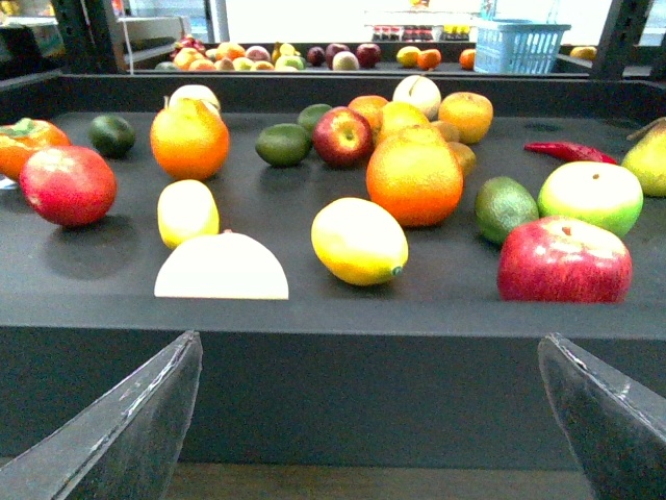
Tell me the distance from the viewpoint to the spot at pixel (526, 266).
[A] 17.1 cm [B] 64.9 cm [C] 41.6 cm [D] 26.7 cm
D

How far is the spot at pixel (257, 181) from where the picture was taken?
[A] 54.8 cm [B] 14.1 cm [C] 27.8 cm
A

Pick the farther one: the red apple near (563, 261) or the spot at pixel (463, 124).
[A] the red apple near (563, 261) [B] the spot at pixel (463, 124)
B

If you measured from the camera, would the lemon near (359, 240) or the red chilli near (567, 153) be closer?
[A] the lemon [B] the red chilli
A

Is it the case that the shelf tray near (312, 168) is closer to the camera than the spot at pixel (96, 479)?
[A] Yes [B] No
B

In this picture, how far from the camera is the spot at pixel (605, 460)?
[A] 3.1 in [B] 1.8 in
A

